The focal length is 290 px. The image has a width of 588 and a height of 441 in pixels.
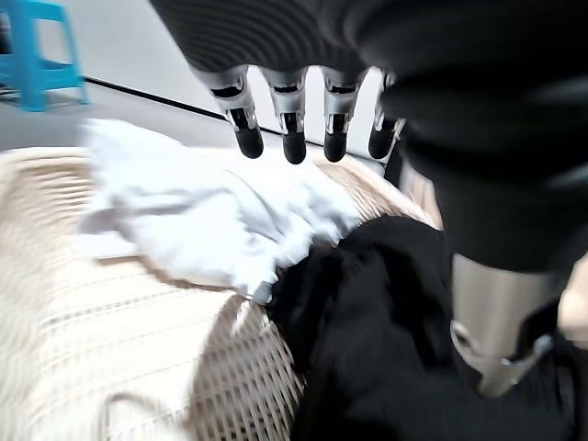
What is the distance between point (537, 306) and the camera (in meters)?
0.067

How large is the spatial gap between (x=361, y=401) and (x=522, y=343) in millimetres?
100

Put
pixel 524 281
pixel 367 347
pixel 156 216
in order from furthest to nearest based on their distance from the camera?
1. pixel 156 216
2. pixel 367 347
3. pixel 524 281

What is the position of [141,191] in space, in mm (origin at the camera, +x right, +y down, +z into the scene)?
(-131, -38, 238)

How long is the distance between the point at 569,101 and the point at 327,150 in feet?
0.462

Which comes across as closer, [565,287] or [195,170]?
[565,287]

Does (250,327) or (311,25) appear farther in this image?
(250,327)

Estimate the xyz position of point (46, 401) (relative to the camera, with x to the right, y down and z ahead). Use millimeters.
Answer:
(-132, 86, 149)

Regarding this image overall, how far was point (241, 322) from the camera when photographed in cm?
21.8

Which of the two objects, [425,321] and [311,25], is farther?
[425,321]

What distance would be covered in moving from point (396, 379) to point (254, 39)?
16.6 centimetres

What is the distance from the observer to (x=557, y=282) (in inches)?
2.46

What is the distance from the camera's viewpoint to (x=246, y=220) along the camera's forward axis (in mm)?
267

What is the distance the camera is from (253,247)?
25.5 centimetres

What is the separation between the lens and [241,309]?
22.7 cm

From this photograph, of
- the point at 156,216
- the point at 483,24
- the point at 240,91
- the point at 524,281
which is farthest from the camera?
the point at 156,216

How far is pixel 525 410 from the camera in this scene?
0.150 metres

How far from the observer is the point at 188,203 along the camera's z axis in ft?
0.820

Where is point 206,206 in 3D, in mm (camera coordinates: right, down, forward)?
(-84, -27, 256)

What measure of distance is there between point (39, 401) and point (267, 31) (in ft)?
0.662

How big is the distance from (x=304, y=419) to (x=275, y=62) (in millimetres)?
169

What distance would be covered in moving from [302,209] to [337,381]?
0.176m

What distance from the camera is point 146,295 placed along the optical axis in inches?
8.52
